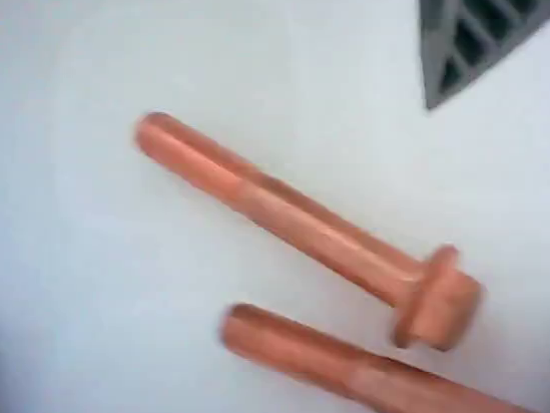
depth at the spot at pixel (81, 61) = 161 millimeters
depth to the spot at pixel (178, 103) = 169 millimeters
the spot at pixel (111, 64) distance to camera = 162 millimeters
the spot at pixel (198, 11) depth from viewpoint = 155 millimeters
the spot at pixel (56, 50) z distance from camera = 159 millimeters
depth of the spot at pixel (63, 0) = 152 millimeters
viewer distance to the spot at pixel (53, 25) = 155 millimeters
d(the spot at pixel (56, 50), the spot at pixel (178, 103)) = 46 millimeters
